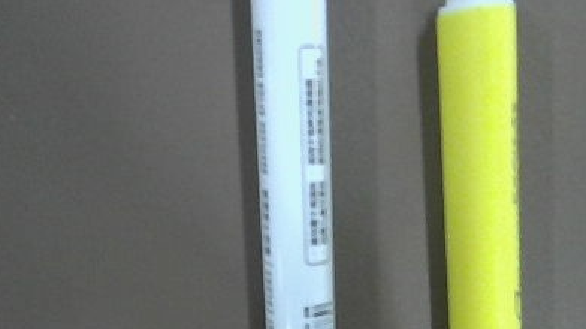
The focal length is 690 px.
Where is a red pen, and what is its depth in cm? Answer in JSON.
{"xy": [298, 254], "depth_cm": 14.3}
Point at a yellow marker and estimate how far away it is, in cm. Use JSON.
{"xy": [480, 254], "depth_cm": 14.4}
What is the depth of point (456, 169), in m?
0.144
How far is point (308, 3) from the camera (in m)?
0.136
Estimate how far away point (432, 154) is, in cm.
15.4
